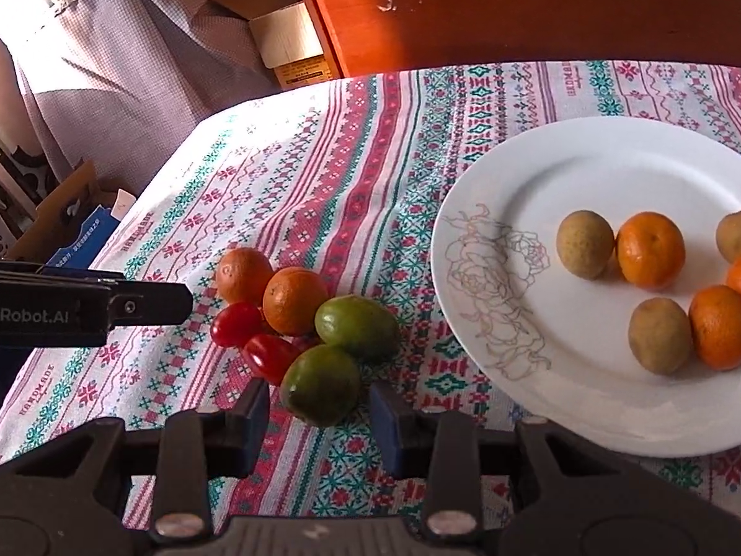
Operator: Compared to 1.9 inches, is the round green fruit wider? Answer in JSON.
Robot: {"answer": false}
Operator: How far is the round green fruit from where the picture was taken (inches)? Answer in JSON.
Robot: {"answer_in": 6.5}
